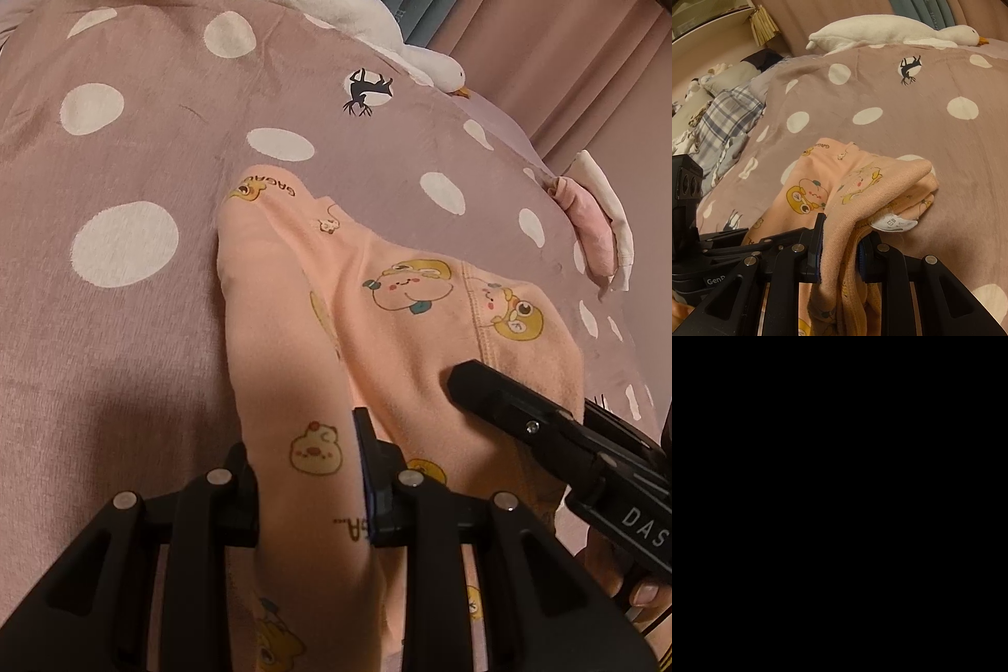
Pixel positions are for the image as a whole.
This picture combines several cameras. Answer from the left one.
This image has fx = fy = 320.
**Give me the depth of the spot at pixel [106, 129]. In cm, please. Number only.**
17.9

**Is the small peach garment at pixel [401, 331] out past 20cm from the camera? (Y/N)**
N.

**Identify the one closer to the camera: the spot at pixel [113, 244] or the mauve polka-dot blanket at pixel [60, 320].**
mauve polka-dot blanket at pixel [60, 320]

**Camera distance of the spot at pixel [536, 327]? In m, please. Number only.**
0.130

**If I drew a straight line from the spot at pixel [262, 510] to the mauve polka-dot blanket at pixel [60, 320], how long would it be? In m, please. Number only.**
0.133

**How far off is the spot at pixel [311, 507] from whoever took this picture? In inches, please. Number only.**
2.6

